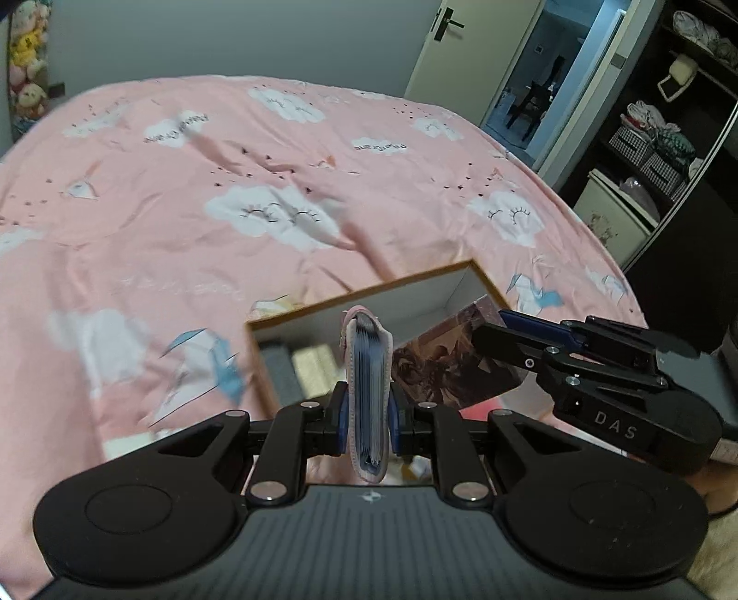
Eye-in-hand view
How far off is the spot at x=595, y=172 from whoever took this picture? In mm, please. Around 1803 mm.
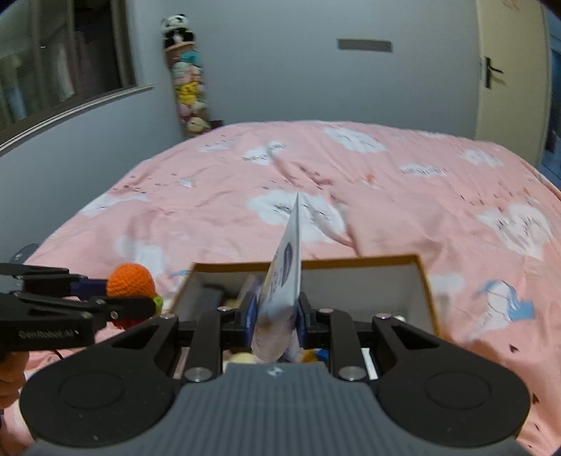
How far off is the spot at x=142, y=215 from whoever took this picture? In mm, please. Around 572 mm.
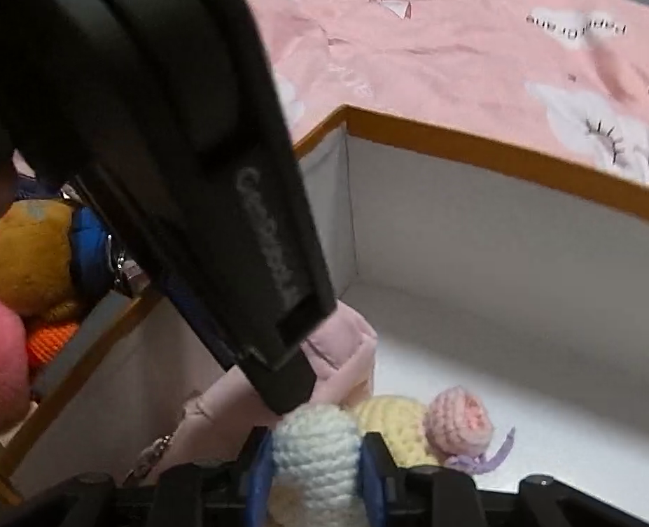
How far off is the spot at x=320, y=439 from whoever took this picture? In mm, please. Around 134 mm.
